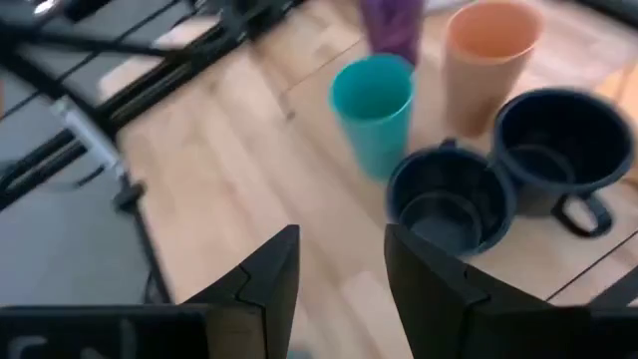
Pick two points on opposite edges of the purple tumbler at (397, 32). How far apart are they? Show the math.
Physical size ≈ 6.2 cm
Endpoints: (367, 32), (420, 32)
Apparent size = 420 − 367 = 53 px
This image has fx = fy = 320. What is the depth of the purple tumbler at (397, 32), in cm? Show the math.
Depth = focal length × physical size / apparent size = 320 × 6.2 / 53 = 37.4 cm
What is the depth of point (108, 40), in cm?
52.2
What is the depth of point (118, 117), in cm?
62.0
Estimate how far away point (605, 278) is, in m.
0.295
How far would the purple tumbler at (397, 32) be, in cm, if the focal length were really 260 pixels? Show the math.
Depth = focal length × physical size / apparent size = 260 × 6.2 / 53 = 30.4 cm
